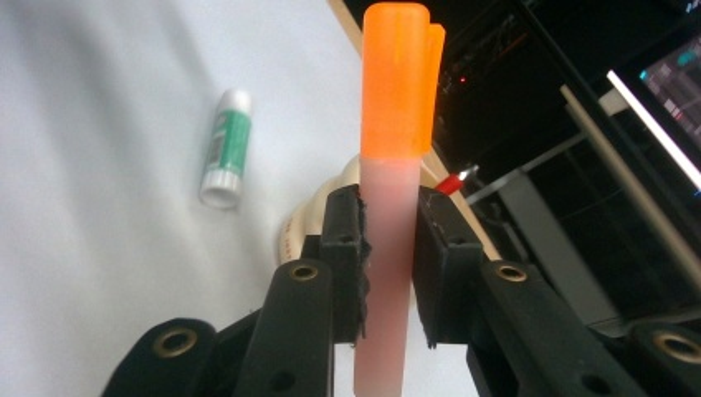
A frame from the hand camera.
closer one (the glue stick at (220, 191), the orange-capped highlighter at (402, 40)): orange-capped highlighter
